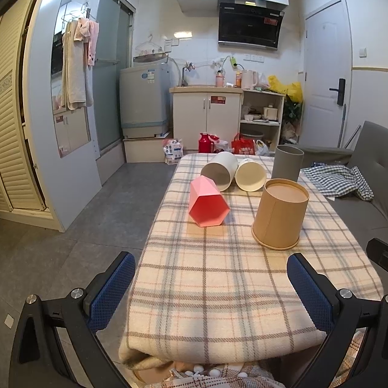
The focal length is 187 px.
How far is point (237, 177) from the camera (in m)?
0.427
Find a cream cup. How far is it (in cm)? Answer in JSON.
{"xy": [250, 174], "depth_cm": 42.7}
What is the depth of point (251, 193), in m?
0.432
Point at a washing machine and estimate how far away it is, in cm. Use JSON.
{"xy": [144, 102], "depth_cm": 161.7}
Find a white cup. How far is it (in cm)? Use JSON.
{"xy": [219, 170], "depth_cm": 41.8}
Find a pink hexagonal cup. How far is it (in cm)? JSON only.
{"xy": [207, 202], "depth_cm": 30.4}
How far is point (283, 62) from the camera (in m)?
1.725
